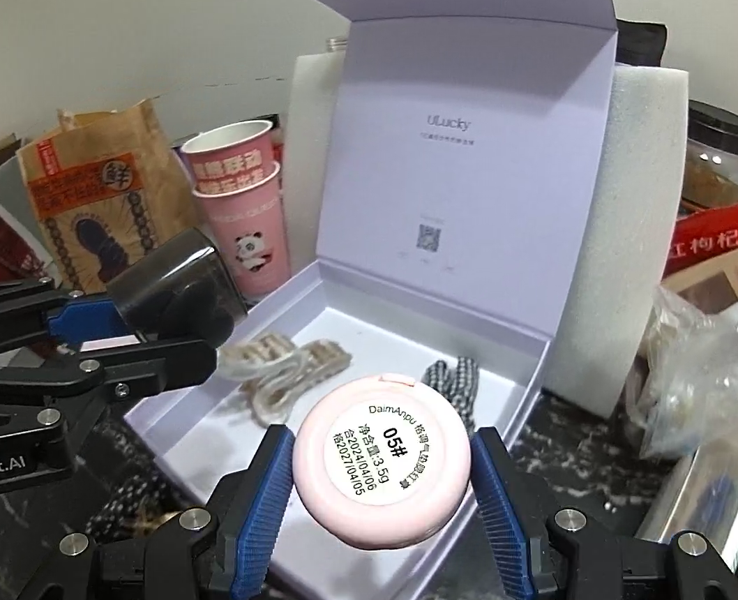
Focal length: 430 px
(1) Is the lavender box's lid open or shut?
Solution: The lid of the lavender box is open.
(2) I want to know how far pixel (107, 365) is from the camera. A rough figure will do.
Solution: 5 inches
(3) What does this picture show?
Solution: A robot gripper with blue pads holds a round pink compact in front of a lavender box on a cluttered dark marbled surface, with paper cups, a brown paper bag and another robot arm nearby.
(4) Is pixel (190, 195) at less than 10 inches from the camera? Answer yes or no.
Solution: No
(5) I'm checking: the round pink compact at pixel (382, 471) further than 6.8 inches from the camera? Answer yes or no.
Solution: No
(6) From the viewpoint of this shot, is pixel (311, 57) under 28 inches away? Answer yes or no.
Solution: Yes
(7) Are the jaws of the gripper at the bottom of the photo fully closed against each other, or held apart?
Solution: Held apart, around an object
